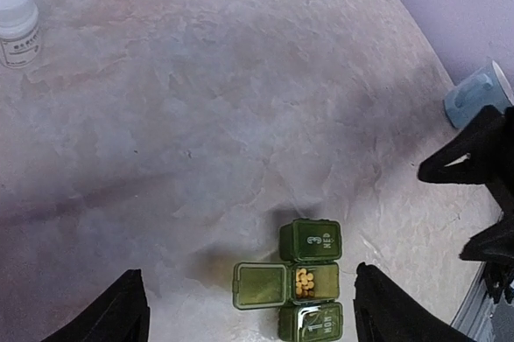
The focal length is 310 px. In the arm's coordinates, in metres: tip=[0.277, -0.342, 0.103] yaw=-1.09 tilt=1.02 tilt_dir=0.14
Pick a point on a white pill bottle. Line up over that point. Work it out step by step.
White pill bottle: at (13, 10)
Going straight down, the gripper lands at: (175, 281)
Offset right in the image ≈ -0.126 m
Offset up in the image ≈ 0.124 m
Image right, in the arm's axes = (cos(yaw), sin(yaw)) = (cos(-1.09), sin(-1.09)) = (0.462, -0.887)
Image up, in the arm's axes = (-sin(yaw), cos(yaw)) = (0.887, 0.462)
Move = offset right × image right + offset up × image up = -0.126 × (0.462, -0.887) + 0.124 × (0.887, 0.462) = (0.052, 0.169) m
New position = tip + move = (0.277, -0.342) + (0.052, 0.169) = (0.329, -0.173) m
Length of the move = √(0.052² + 0.169²) = 0.177 m
Already lined up (within 0.02 m)? 0.177 ≥ 0.02, so no
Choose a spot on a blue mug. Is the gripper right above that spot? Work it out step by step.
Blue mug: at (486, 87)
Going straight down, the gripper lands at: (175, 281)
Offset right in the image ≈ 0.386 m
Offset up in the image ≈ 0.212 m
Image right, in the arm's axes = (cos(yaw), sin(yaw)) = (cos(-1.09), sin(-1.09)) = (0.462, -0.887)
Image up, in the arm's axes = (-sin(yaw), cos(yaw)) = (0.887, 0.462)
Move = offset right × image right + offset up × image up = 0.386 × (0.462, -0.887) + 0.212 × (0.887, 0.462) = (0.366, -0.244) m
New position = tip + move = (0.277, -0.342) + (0.366, -0.244) = (0.643, -0.586) m
Length of the move = √(0.366² + (-0.244)²) = 0.440 m
Lined up (within 0.02 m)? 0.440 ≥ 0.02, so no
